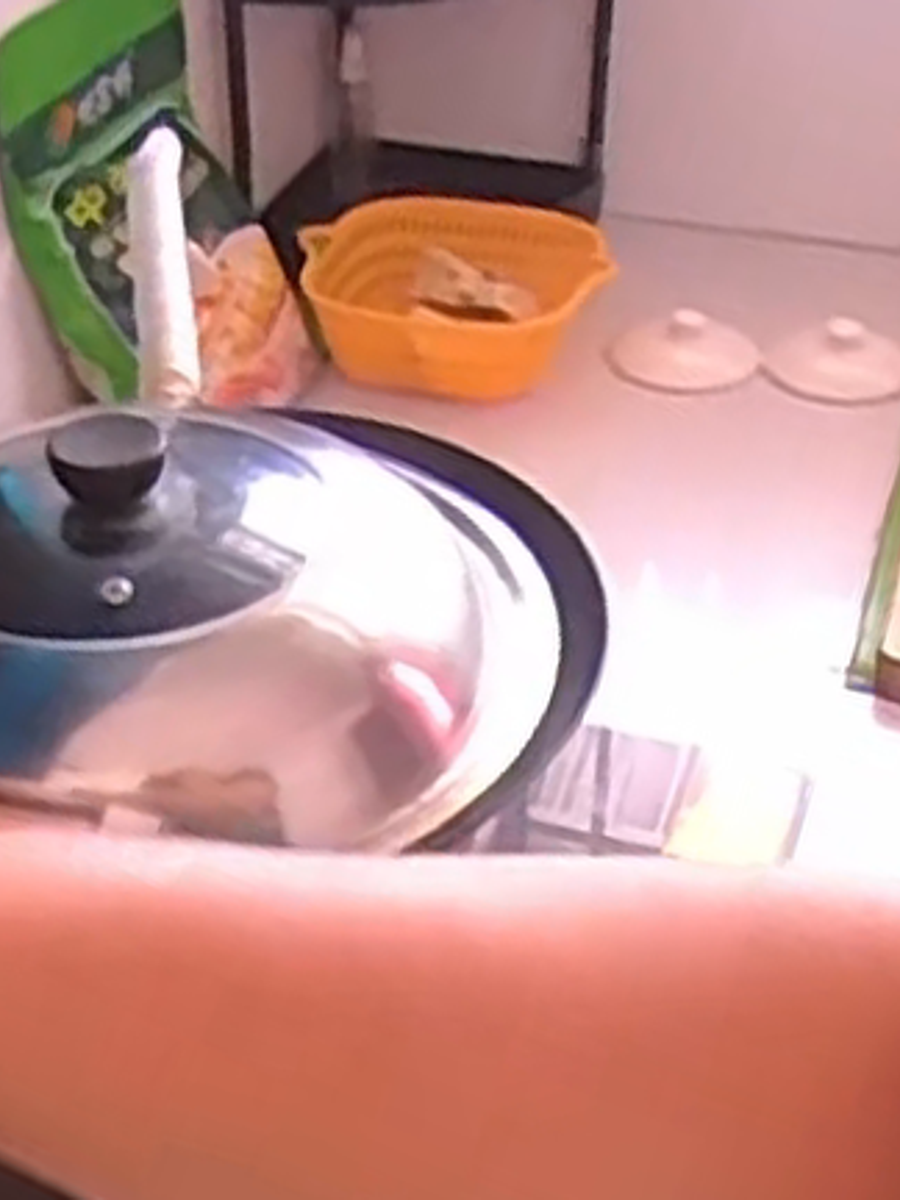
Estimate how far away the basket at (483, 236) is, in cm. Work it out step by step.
Edge pixels: (301, 244), (615, 275)
Physical span ≈ 22.7 cm
Span in the image = √((615 - 301)² + (275 - 244)²) = 316 px
Focal length ≈ 1830 px
Distance = focal length · physical span / span in the image = 1830 · 22.7 / 316 = 131.5 cm
